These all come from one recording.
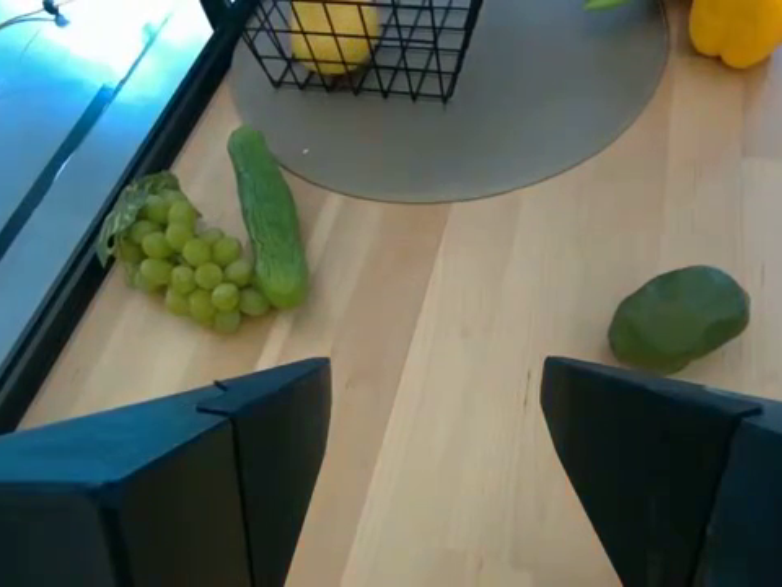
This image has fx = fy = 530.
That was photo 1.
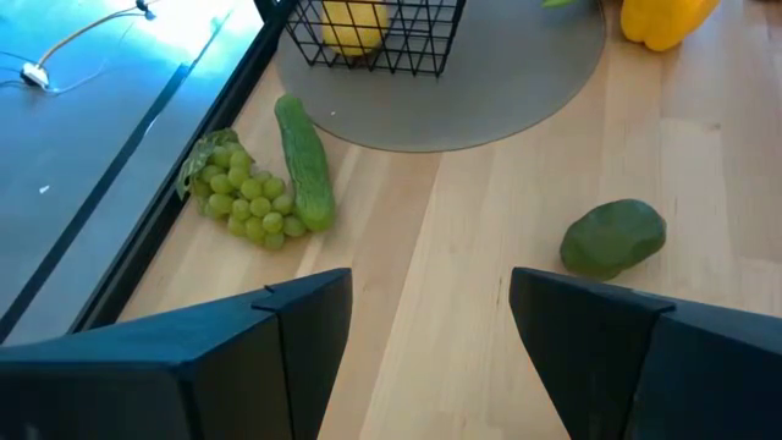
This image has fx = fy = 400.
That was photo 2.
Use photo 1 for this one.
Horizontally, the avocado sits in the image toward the right.
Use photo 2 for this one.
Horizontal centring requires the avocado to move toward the left.
